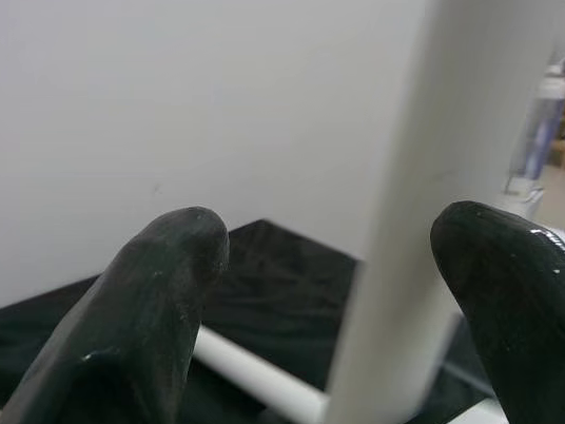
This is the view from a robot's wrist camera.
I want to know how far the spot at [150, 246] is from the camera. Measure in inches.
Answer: 2.9 inches.
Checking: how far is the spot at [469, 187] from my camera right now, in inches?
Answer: 3.9 inches.
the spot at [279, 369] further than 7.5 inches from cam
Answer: Yes.
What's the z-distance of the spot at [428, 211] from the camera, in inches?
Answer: 3.9 inches.
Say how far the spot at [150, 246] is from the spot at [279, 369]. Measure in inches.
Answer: 15.0 inches.
